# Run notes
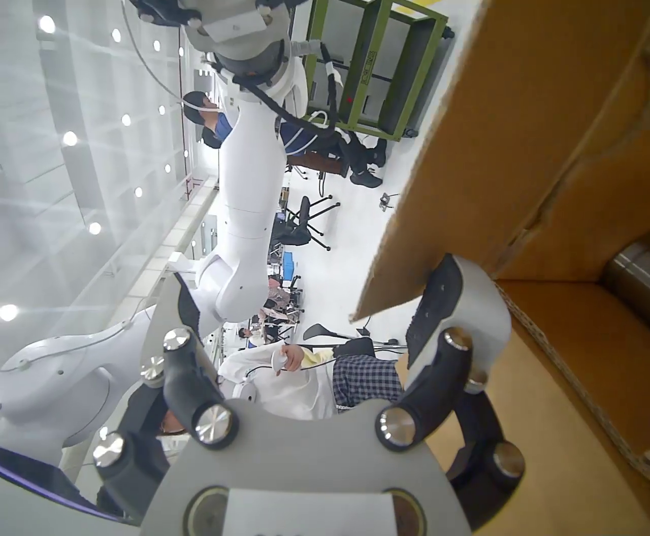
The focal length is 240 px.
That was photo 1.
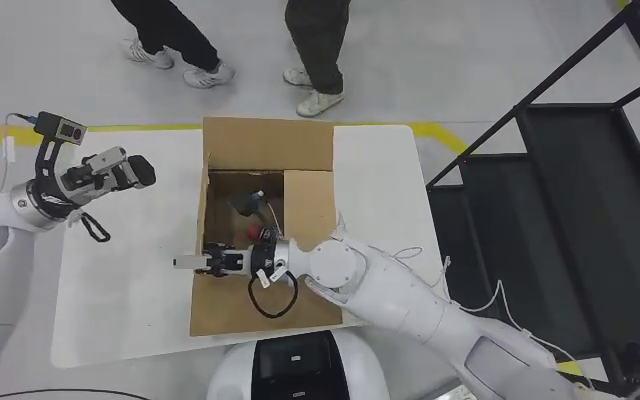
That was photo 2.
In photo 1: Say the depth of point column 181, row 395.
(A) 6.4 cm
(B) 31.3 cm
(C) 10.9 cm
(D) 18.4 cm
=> A
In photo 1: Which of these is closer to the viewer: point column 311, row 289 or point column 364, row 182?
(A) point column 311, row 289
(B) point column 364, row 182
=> B
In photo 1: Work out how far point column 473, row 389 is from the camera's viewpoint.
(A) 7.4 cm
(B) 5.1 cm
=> A
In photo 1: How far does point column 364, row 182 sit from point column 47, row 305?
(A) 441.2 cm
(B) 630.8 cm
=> A
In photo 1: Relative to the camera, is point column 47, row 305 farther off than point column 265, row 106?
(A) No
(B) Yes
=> B
